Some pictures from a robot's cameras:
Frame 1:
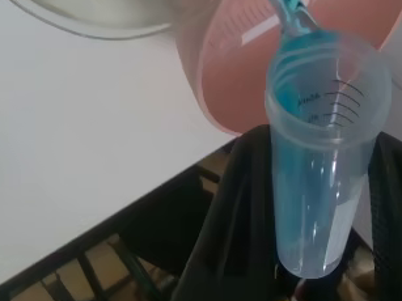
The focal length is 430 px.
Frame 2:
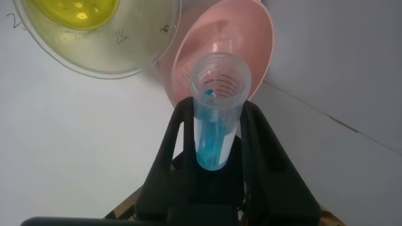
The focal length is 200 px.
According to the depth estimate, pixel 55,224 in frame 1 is 14.4 in from the camera.
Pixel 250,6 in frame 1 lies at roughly 11.0 in from the camera.
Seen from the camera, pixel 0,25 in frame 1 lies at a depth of 8.9 in.
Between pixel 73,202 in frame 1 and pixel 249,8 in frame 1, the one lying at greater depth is pixel 73,202 in frame 1.
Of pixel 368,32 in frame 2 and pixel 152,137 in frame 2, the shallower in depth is pixel 368,32 in frame 2.
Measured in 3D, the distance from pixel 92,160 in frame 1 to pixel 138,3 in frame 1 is 5.0 in.
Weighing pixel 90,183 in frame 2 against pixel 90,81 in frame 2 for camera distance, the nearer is pixel 90,81 in frame 2.
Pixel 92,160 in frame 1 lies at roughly 13.0 in from the camera.
